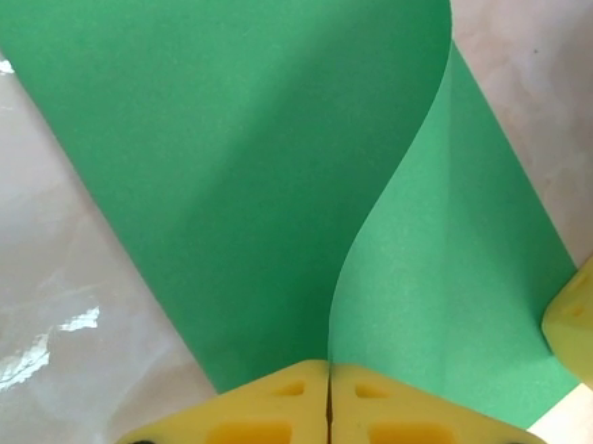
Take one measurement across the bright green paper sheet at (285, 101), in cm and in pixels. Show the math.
True size: about 9.7 cm
Opposite edges: (106, 215), (447, 0)
Size in the image = sqrt((447 - 106)^2 + (215 - 0)^2) = 403 px
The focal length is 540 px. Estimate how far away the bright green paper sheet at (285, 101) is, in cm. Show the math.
Distance from the camera = focal length * true size / size in the image = 540 * 9.7 / 403 = 13.0 cm
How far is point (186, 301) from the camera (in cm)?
11.6
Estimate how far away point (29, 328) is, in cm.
10.8
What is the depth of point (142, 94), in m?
0.115
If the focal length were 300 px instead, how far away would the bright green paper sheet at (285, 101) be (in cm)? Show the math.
Distance from the camera = focal length * true size / size in the image = 300 * 9.7 / 403 = 7.2 cm
